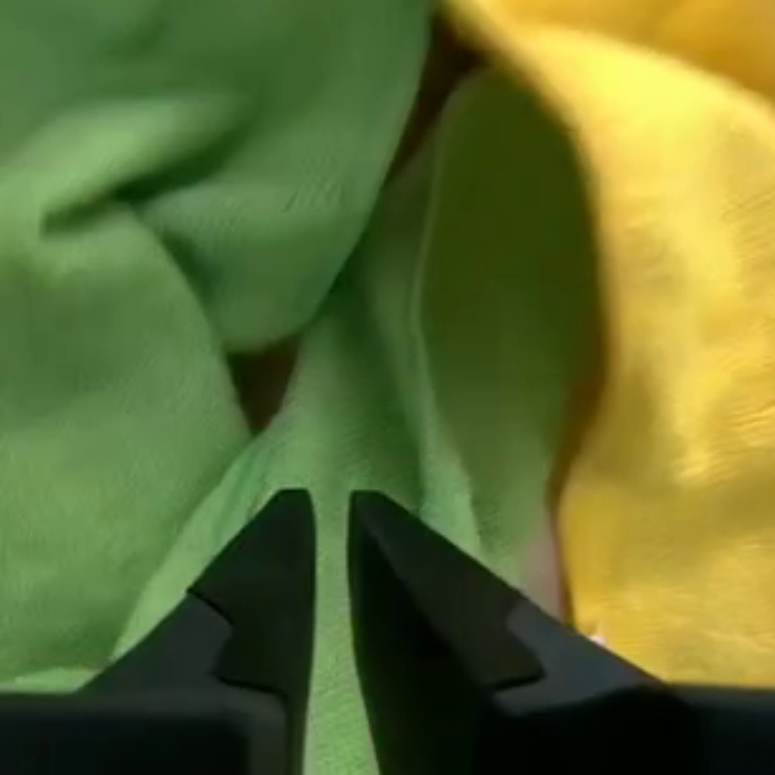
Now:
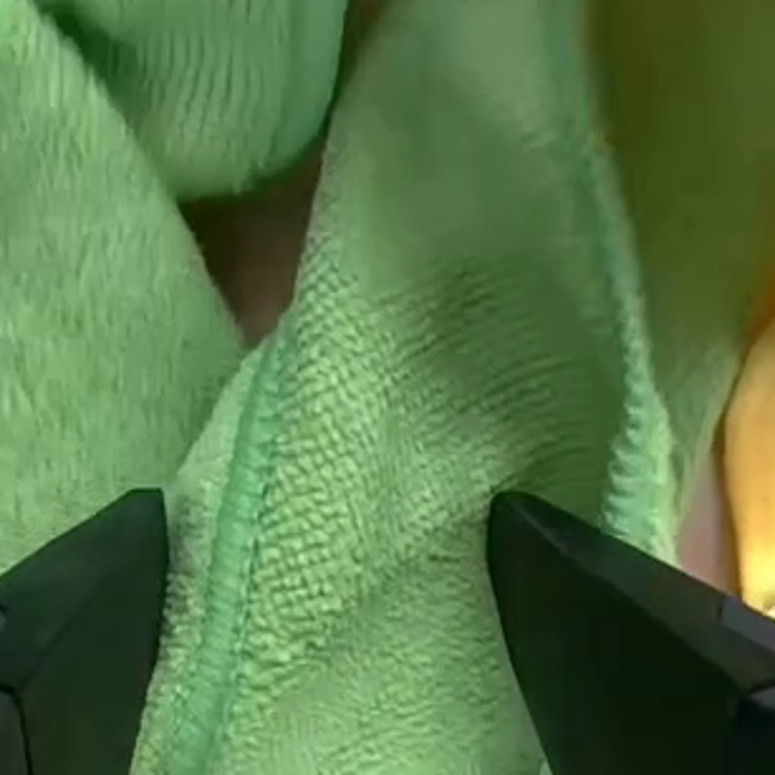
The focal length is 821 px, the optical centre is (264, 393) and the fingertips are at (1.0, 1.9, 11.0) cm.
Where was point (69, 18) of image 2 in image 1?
[182, 251]
